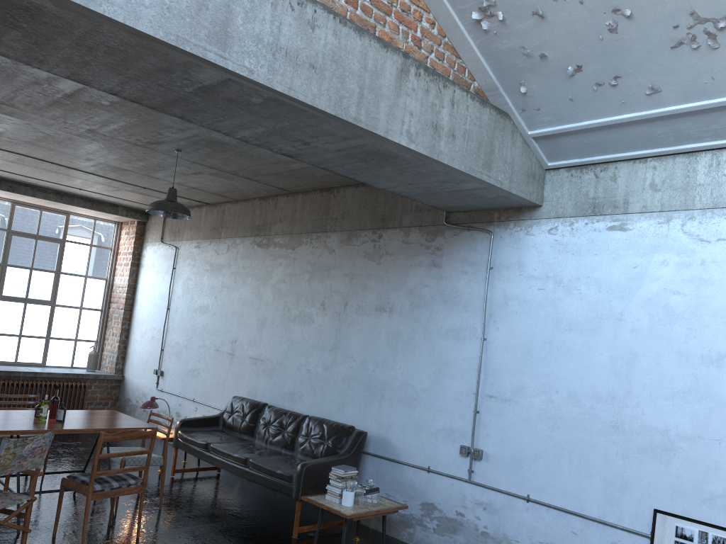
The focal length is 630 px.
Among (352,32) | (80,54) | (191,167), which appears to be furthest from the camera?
(191,167)

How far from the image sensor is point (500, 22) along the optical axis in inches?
186

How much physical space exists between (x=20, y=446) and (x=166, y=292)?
246 inches

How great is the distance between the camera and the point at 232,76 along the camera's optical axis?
3.60 meters

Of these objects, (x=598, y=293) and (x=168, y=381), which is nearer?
(x=598, y=293)

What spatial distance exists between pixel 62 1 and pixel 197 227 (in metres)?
7.64

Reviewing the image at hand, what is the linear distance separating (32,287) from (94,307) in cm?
117

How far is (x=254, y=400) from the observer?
8.17 meters

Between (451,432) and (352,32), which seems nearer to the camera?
(352,32)

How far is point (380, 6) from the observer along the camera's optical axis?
4.50 metres

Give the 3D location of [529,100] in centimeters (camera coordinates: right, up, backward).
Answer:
(140, 144, -526)

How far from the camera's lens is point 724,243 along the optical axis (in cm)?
472

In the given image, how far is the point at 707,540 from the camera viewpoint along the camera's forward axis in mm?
4484

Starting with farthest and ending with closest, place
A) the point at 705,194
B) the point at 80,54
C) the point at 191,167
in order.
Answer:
the point at 191,167, the point at 705,194, the point at 80,54

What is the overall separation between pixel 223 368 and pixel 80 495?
9.38 ft

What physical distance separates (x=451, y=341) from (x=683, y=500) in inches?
97.6

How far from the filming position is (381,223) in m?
7.37

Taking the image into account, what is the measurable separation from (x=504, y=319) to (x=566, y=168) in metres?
1.52

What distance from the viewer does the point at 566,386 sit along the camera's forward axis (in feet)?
17.8

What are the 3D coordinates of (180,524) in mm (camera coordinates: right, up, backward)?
(-1794, -2483, -6177)

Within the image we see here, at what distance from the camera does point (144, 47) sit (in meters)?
3.34

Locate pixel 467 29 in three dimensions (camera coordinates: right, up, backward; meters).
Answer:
(0.82, 1.89, -4.90)

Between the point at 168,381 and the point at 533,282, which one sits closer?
the point at 533,282
